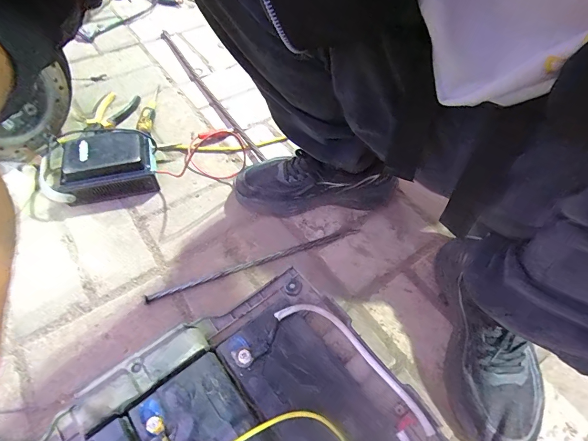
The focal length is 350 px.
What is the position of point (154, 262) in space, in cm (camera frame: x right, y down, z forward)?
(-20.9, 6.3, 52.9)

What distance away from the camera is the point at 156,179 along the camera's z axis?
59.7 centimetres

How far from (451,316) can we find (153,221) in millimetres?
475

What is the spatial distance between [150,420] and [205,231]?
0.337 meters

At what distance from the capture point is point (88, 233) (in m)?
0.561

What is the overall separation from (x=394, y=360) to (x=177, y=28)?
0.997 metres

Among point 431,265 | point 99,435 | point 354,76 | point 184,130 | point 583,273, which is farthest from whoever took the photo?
point 184,130

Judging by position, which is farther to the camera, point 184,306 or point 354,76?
point 184,306

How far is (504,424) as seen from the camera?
1.282 ft

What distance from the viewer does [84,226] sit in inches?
22.40

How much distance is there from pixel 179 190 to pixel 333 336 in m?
0.399

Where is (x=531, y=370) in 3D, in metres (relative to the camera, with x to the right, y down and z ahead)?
(0.275, 0.173, 0.414)

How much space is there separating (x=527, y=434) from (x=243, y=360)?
0.333 meters

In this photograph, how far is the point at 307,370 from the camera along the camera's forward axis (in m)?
0.288

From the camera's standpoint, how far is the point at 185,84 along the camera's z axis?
0.794 m

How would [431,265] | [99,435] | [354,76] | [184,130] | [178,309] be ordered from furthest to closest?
[184,130]
[431,265]
[178,309]
[354,76]
[99,435]

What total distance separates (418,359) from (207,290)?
0.306 metres

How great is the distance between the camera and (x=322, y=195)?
0.590 m

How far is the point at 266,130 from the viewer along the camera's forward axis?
71.1cm

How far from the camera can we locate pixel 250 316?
331mm

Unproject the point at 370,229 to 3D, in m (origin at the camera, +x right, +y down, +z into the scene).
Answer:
(0.125, 0.015, 0.582)

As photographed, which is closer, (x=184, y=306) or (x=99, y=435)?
(x=99, y=435)
